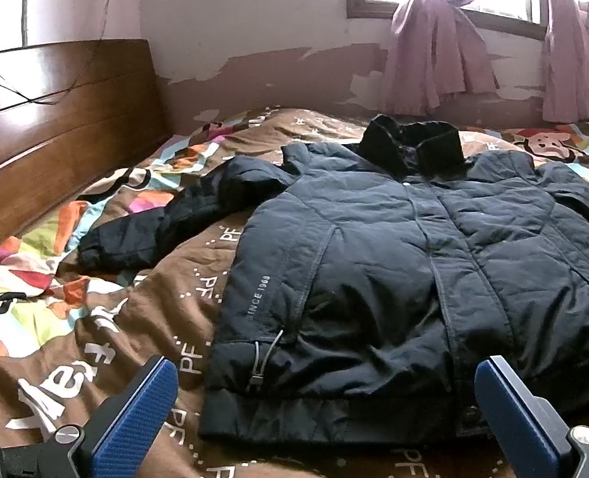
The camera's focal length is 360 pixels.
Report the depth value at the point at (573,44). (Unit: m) 1.010
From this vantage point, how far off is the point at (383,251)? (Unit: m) 0.381
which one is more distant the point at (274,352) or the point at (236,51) point at (236,51)
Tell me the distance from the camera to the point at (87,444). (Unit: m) 0.064
